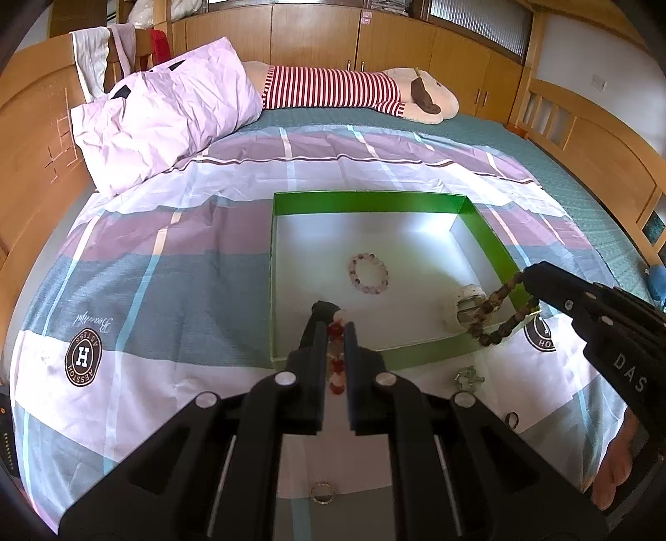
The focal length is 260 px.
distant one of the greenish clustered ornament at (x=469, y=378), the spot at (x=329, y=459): The greenish clustered ornament at (x=469, y=378)
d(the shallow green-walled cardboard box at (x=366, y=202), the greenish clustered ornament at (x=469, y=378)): 25 cm
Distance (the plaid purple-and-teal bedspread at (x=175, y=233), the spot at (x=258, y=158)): 26 cm
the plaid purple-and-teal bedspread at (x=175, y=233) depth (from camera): 34 cm
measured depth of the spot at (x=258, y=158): 51 cm
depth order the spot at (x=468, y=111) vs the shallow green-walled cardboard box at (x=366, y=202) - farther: The spot at (x=468, y=111)
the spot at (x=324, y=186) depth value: 45 cm
